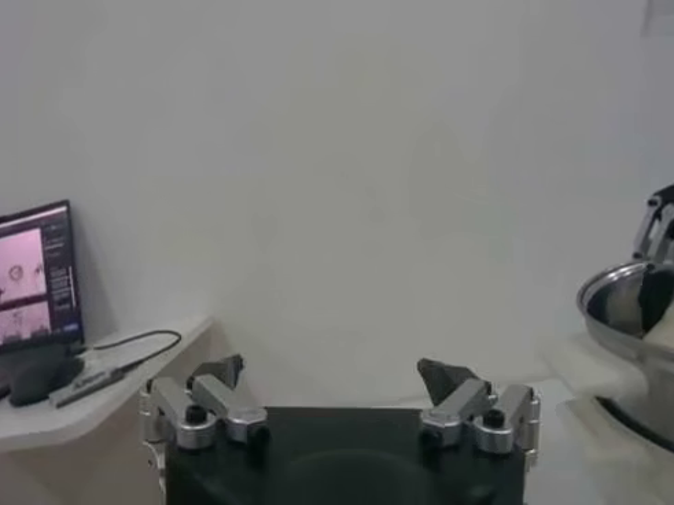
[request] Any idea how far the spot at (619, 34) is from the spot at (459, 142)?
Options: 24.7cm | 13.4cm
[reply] 24.7cm
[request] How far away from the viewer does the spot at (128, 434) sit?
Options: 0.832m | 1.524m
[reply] 0.832m
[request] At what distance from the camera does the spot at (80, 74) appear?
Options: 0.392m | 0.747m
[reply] 0.747m
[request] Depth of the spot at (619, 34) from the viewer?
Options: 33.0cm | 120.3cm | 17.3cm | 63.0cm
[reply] 63.0cm
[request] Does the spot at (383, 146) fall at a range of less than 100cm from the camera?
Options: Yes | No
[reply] Yes
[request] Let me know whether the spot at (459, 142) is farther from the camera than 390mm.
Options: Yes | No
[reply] Yes
